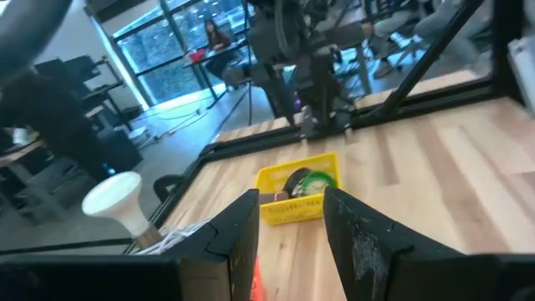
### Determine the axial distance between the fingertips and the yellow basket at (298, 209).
around 28.0 centimeters

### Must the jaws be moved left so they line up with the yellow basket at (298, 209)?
no

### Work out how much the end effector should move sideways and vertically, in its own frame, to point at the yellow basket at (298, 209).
3.4 centimeters to the right, then 17.6 centimeters down

